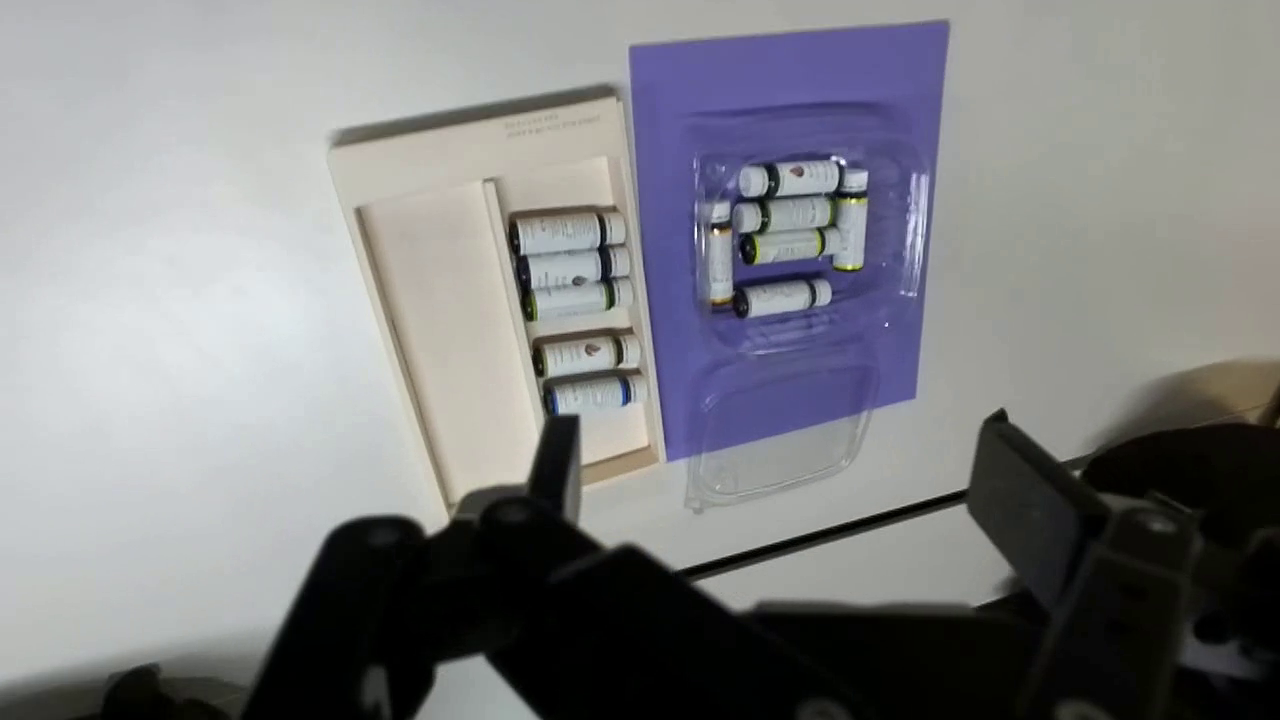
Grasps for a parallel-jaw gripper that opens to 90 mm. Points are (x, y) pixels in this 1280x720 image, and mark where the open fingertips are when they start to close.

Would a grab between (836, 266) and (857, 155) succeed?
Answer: No

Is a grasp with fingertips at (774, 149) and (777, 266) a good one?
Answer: Yes

